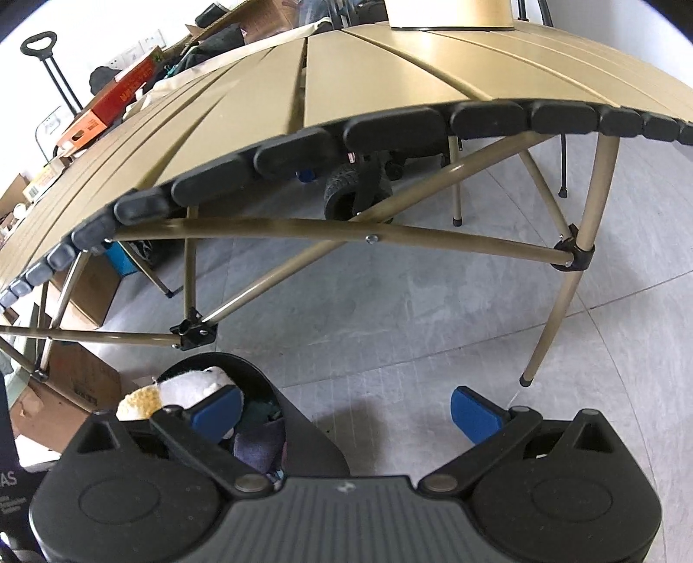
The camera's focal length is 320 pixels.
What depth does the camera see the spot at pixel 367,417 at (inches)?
21.1 inches.
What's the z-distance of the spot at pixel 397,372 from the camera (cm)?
57.3 centimeters.
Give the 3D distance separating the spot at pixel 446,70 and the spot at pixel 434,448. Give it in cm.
50.5 centimeters.
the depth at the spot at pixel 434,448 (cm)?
47.9 centimeters.
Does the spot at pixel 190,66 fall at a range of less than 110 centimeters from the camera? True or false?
True.
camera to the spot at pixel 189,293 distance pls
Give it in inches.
12.9 inches.
